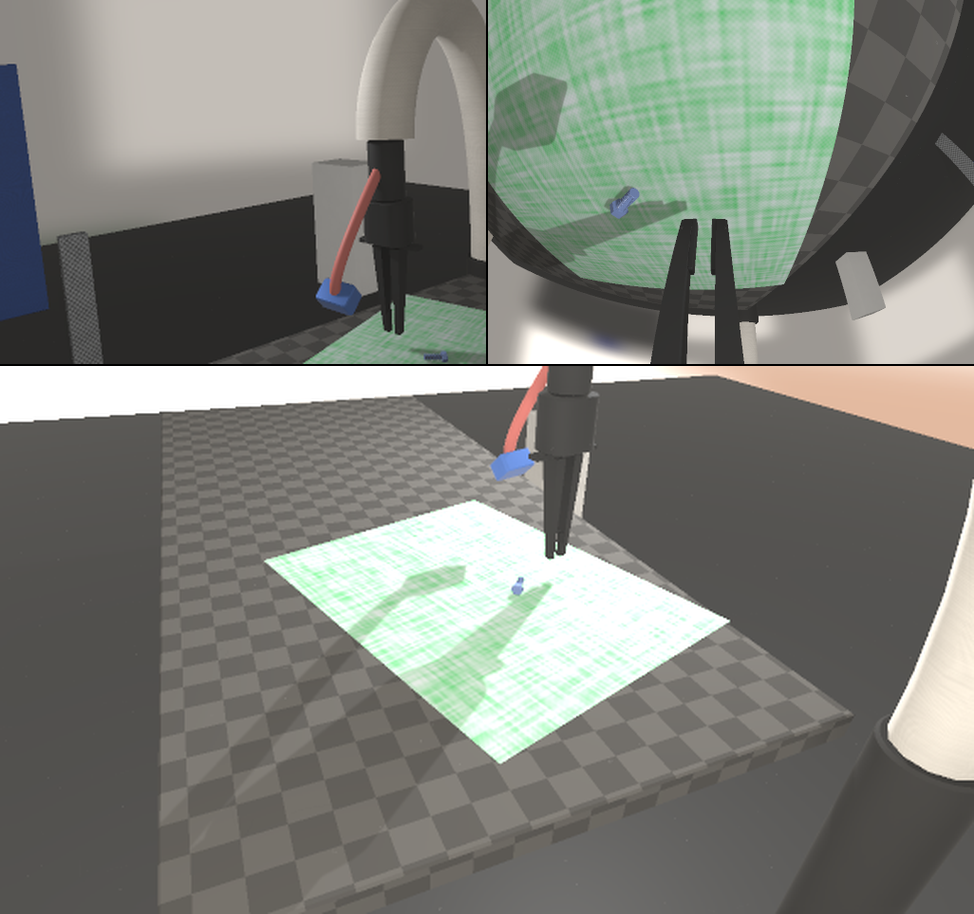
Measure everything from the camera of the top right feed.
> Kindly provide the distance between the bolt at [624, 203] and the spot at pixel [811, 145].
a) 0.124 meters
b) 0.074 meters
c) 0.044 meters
a)
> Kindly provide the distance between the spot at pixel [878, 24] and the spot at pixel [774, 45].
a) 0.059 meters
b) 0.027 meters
a)
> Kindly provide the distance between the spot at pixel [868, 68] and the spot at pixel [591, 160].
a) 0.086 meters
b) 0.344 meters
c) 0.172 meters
c)
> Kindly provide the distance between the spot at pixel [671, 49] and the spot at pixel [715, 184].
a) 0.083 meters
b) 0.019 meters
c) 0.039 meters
a)
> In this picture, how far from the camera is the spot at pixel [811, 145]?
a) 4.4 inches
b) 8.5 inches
a)
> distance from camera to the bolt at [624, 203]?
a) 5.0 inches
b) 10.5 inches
a)
